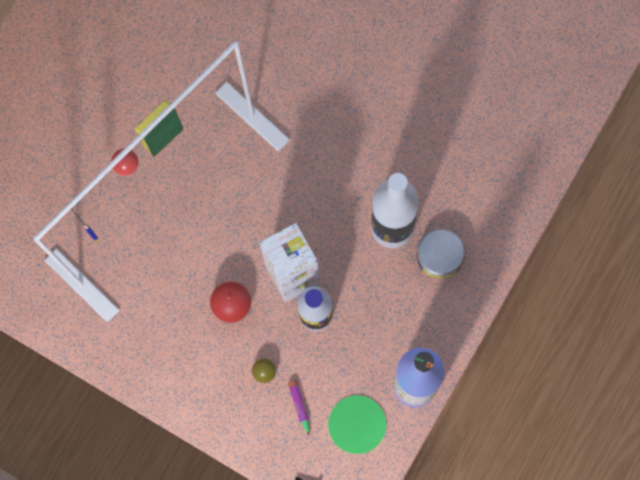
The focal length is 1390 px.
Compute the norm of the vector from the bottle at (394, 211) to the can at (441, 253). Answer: about 0.20 metres
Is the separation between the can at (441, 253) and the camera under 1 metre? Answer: no
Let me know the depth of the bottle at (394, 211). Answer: about 2.25 metres
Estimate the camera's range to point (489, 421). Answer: about 3.02 metres
